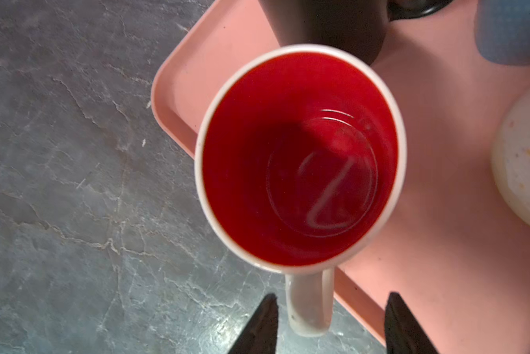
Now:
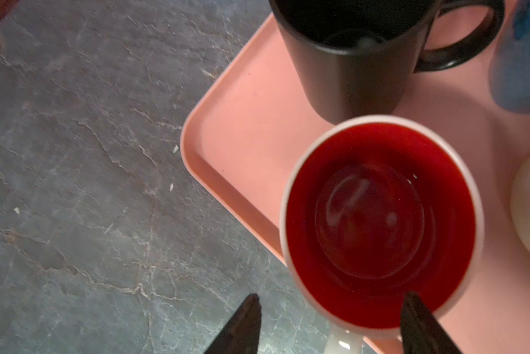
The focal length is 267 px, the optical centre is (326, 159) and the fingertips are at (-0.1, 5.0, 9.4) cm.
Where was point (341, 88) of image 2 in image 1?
[304, 14]
